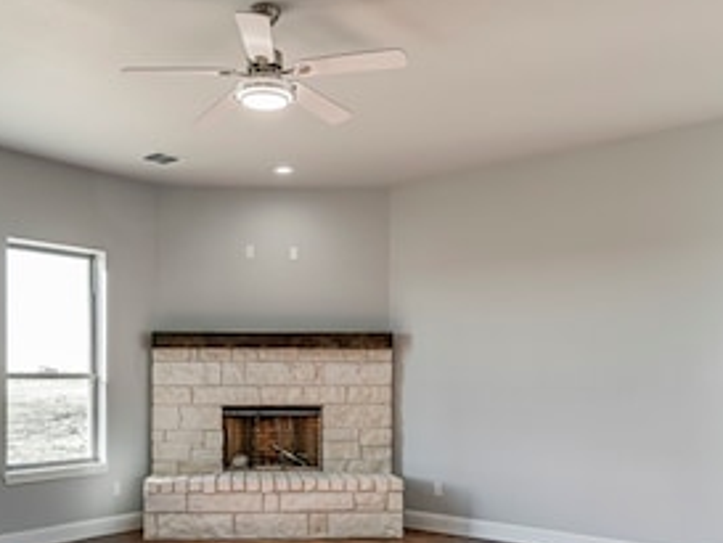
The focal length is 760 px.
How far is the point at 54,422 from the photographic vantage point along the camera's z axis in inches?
224

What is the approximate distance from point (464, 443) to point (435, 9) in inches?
146

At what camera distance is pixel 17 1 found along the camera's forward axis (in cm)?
338

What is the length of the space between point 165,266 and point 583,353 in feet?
11.5

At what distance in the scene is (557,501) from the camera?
18.8ft

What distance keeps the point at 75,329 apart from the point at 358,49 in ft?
11.2

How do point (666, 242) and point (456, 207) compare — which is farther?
point (456, 207)

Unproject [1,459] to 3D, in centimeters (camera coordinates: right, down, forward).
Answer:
(-266, 138, 518)

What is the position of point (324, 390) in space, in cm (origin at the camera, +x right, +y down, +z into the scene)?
(-35, 106, 656)

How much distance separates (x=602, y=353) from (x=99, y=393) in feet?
12.9

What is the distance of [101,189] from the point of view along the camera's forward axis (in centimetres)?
622

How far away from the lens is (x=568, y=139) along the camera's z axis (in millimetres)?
5705

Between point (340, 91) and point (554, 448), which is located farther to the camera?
point (554, 448)

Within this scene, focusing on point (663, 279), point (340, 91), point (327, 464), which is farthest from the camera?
point (327, 464)

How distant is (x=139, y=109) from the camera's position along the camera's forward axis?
475cm

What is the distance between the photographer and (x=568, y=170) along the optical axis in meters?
6.03

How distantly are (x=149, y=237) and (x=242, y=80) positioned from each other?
3.35 metres

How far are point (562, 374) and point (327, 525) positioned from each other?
7.14ft

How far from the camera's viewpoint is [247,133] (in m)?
5.30

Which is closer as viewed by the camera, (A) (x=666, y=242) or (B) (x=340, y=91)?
(B) (x=340, y=91)

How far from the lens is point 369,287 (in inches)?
271

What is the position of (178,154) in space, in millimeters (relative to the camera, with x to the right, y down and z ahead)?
(-1401, -853, 5767)

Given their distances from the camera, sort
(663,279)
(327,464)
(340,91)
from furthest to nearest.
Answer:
(327,464) > (663,279) > (340,91)
